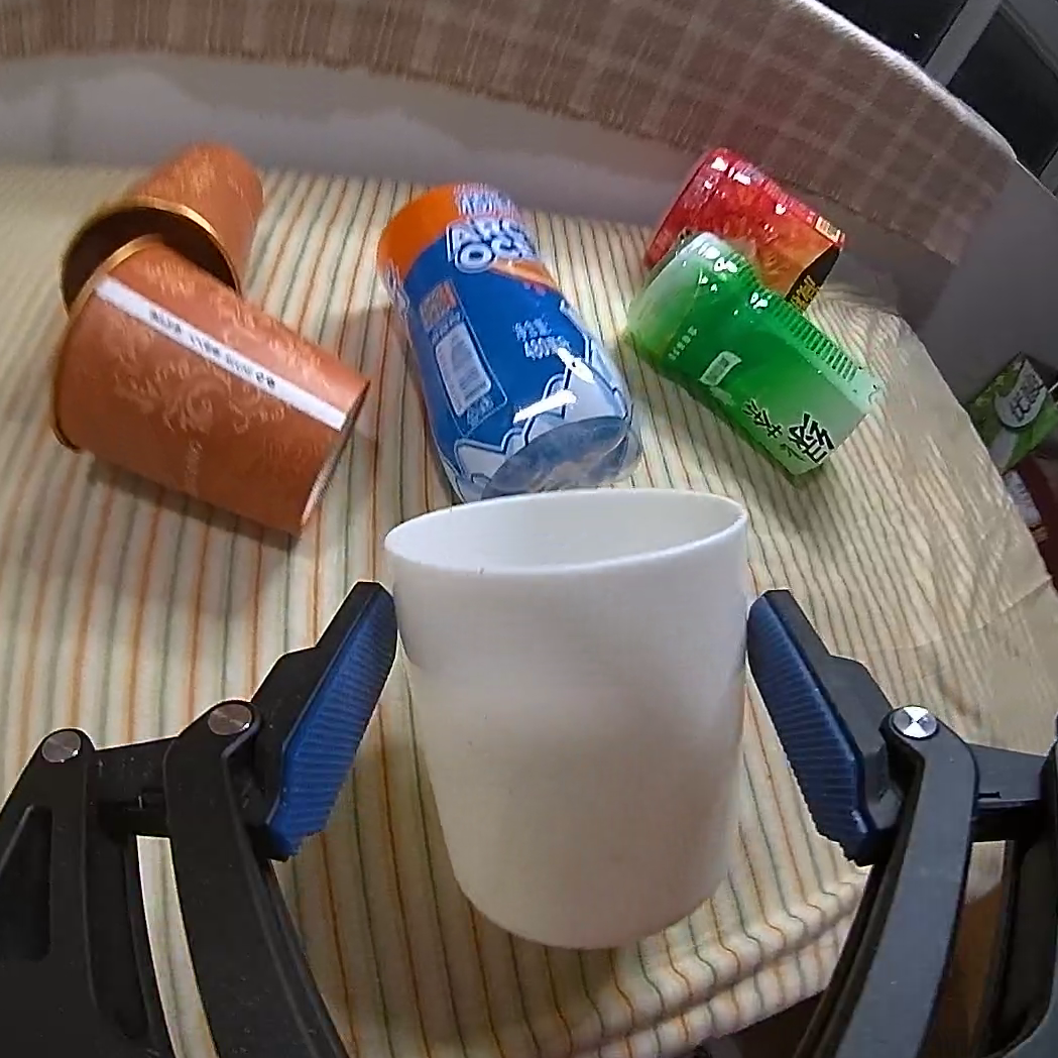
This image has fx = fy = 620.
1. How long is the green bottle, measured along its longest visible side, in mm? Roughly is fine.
Approximately 114 millimetres
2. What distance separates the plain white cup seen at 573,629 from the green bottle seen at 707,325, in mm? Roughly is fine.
Approximately 208 millimetres
